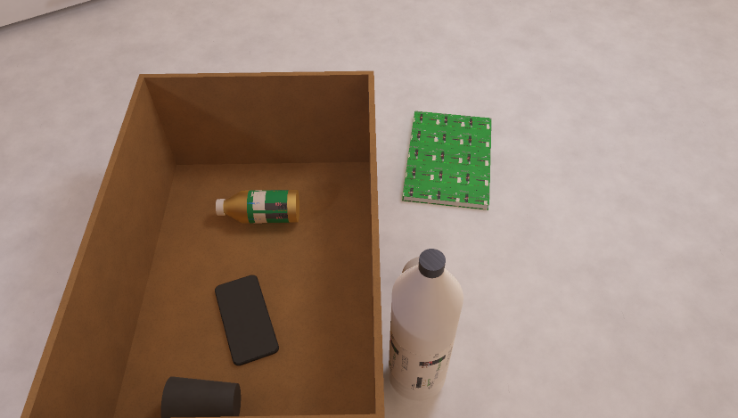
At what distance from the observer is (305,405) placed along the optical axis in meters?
0.89

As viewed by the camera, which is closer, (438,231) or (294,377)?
(294,377)

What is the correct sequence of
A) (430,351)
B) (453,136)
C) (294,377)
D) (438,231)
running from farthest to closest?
(453,136) > (438,231) > (294,377) > (430,351)

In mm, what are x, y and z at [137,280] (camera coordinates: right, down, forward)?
(-376, 116, 980)

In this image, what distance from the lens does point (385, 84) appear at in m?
1.34

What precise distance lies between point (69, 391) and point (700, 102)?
1302 millimetres

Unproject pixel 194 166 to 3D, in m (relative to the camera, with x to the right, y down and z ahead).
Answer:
(-0.344, -0.084, 1.189)

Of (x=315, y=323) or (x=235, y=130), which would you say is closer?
(x=315, y=323)

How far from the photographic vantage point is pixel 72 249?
1.07m

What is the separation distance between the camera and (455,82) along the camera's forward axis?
1.35 meters

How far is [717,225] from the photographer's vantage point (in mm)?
1094

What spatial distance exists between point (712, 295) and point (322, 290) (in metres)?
0.65

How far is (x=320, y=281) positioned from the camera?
1.02 metres

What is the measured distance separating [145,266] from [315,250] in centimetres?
28.8

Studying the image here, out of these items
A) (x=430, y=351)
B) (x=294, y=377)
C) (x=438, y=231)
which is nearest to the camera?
(x=430, y=351)

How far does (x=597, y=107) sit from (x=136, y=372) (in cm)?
103.6

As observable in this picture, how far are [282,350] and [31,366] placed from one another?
0.39m

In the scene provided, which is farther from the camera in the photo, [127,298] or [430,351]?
[127,298]

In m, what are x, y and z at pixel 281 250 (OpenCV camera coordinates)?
(-0.155, 0.074, 1.061)

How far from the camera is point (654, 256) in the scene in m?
1.05

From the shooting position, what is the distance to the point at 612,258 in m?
1.05

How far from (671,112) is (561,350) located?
64.3 centimetres

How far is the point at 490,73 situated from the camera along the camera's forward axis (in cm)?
136.5
